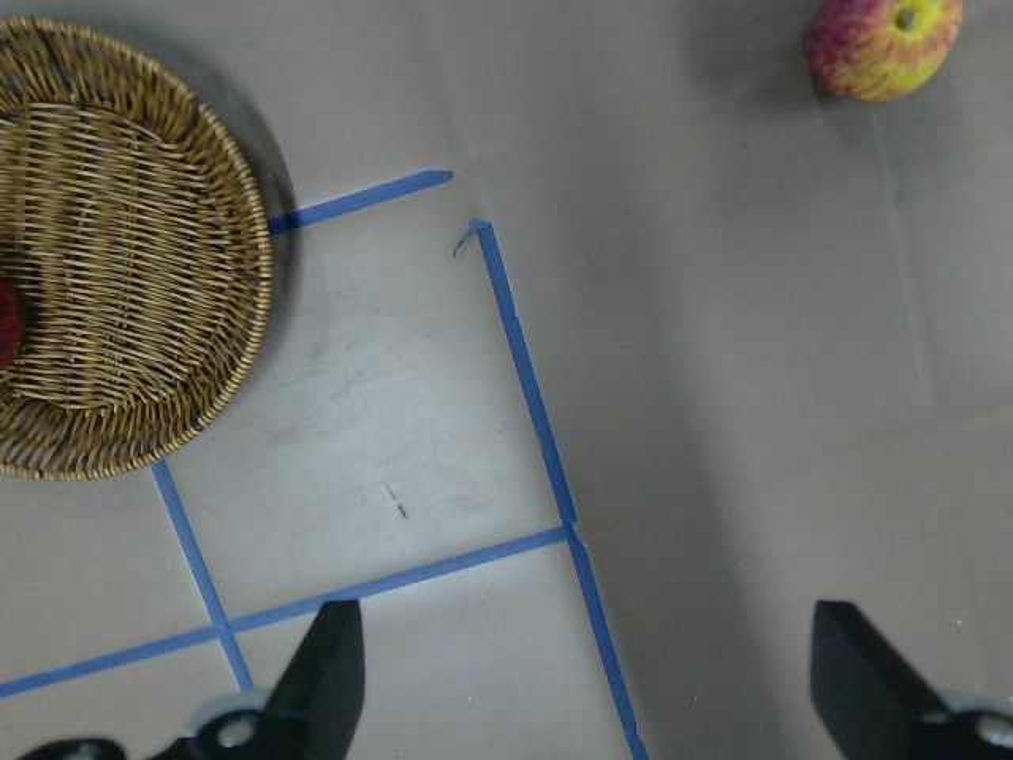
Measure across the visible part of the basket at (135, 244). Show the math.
Physical span ≈ 21.8 cm
Opposite edges: (136, 51), (136, 467)
Span in the image = 467 - 51 = 416 px
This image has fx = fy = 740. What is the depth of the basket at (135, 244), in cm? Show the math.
Depth = focal length * physical span / span in the image = 740 * 21.8 / 416 = 38.8 cm
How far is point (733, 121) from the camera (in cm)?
42.2
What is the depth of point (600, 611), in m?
0.472
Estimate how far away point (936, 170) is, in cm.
43.6
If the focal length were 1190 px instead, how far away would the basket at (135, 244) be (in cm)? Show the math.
Depth = focal length * physical span / span in the image = 1190 * 21.8 / 416 = 62.4 cm
